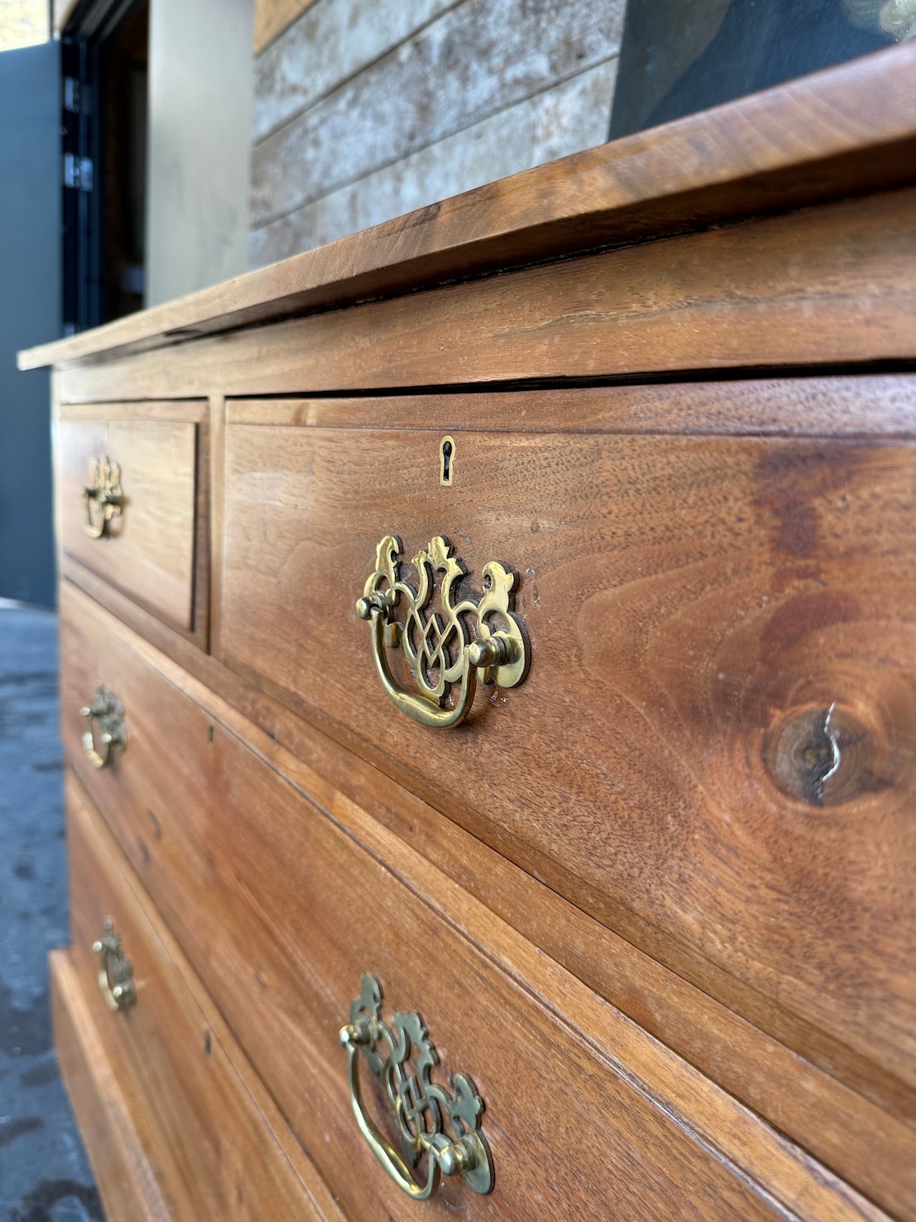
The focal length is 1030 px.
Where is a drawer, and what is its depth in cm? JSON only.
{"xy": [136, 502], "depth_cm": 66.7}
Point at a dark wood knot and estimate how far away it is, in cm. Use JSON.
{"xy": [820, 757], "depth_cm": 28.0}
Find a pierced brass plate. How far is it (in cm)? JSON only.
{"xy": [414, 1100], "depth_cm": 41.1}
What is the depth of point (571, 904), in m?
0.345
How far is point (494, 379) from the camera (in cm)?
35.5
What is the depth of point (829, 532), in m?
0.275
